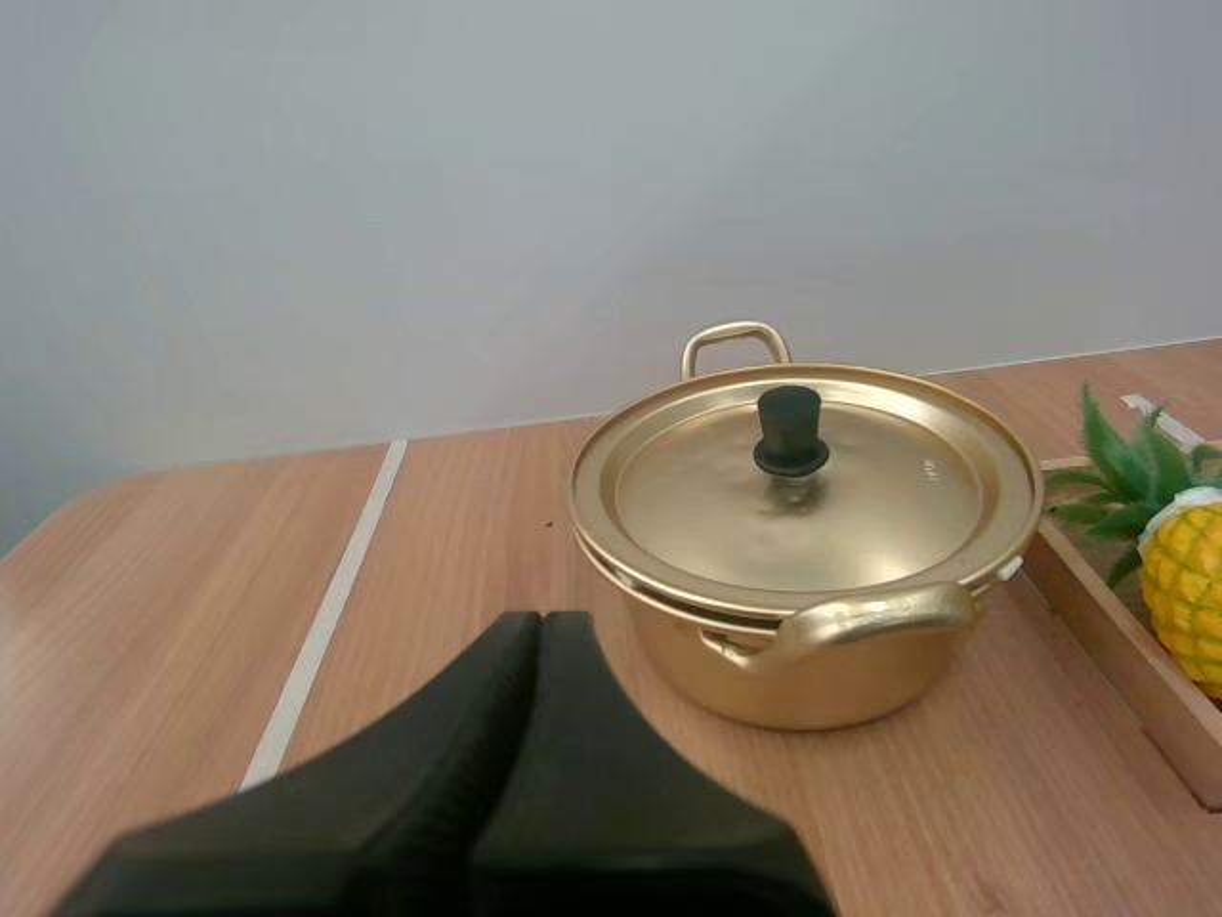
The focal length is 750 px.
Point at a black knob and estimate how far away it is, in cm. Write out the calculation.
Pixel: (791, 449)
Endpoints: (791, 386), (791, 476)
Span in the image = 476 - 386 = 90 px
Actual span ≈ 3.3 cm
Depth = focal length * actual span / span in the image = 750 * 3.3 / 90 = 27.5 cm
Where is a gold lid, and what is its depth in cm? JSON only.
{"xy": [927, 491], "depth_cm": 25.8}
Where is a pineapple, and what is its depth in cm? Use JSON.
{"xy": [1148, 495], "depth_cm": 27.3}
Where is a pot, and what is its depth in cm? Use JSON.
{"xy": [799, 526], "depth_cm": 25.0}
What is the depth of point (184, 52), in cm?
37.1
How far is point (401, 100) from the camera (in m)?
0.387
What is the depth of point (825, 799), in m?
0.241
